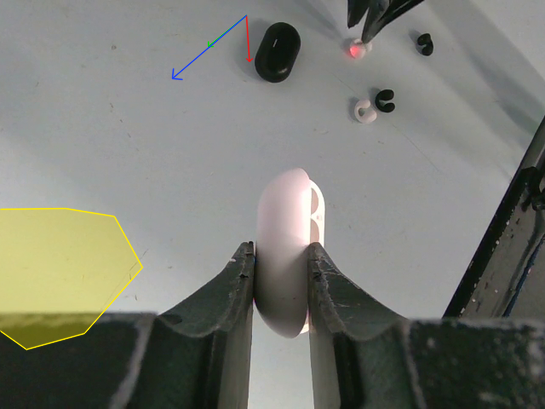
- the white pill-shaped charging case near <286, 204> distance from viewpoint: 13.7 cm
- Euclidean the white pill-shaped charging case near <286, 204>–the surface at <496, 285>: 42.6 cm
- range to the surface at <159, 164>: 34.9 cm
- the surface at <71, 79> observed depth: 33.6 cm
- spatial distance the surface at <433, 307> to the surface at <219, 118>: 32.1 cm
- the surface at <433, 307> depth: 41.8 cm
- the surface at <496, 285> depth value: 44.5 cm
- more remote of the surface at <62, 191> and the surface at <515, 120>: the surface at <515, 120>
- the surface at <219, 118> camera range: 37.1 cm
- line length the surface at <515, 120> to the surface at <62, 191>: 56.0 cm
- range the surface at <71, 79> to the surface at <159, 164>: 10.7 cm
